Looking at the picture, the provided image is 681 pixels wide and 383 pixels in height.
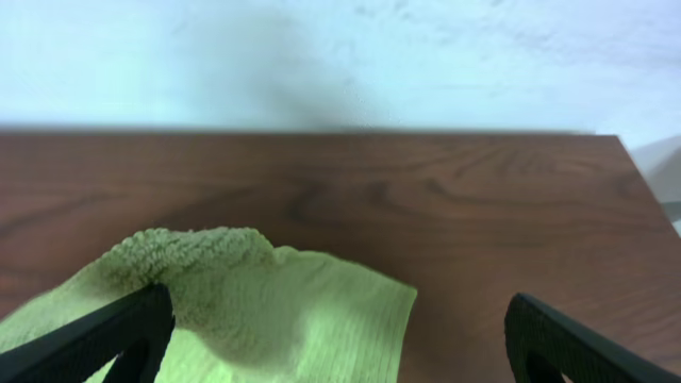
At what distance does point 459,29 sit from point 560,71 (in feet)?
0.594

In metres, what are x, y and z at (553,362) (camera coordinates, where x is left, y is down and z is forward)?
(-0.048, 0.038, 0.076)

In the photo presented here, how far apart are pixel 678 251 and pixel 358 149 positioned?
0.487 meters

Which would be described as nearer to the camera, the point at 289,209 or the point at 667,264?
the point at 289,209

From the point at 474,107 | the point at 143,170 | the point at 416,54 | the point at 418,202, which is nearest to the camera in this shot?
the point at 143,170

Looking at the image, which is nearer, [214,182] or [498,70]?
[214,182]

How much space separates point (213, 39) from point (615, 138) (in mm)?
641

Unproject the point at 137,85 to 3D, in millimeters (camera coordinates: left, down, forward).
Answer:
(188, -98, 322)

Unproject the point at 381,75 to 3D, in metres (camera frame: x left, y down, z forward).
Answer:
(-0.048, -0.126, 0.379)

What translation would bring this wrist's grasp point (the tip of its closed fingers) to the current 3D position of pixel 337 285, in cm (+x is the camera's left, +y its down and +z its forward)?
(-0.1, 5.2, 22.1)

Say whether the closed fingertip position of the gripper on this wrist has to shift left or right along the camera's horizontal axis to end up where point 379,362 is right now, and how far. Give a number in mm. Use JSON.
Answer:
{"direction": "right", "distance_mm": 37}

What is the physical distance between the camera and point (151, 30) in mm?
282

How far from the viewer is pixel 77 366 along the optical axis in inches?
2.48

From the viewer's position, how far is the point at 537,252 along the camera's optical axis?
1.357 feet

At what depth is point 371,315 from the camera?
1.039ft

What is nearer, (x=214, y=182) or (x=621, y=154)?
(x=214, y=182)

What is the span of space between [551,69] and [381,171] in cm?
25.2

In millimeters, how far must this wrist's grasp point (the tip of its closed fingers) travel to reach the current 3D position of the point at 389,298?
252

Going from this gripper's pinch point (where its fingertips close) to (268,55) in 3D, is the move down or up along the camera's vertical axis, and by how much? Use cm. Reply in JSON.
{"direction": "up", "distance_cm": 16.3}

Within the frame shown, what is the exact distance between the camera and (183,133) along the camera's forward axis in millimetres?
356

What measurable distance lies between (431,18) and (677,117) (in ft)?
1.837

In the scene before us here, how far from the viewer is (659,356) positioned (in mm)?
394

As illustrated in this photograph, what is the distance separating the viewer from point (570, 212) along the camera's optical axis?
462 mm

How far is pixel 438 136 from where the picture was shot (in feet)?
1.501

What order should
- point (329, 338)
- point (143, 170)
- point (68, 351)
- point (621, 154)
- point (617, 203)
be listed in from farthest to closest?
point (621, 154) > point (617, 203) > point (143, 170) > point (329, 338) > point (68, 351)

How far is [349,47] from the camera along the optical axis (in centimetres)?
34.1

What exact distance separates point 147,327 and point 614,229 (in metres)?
0.578
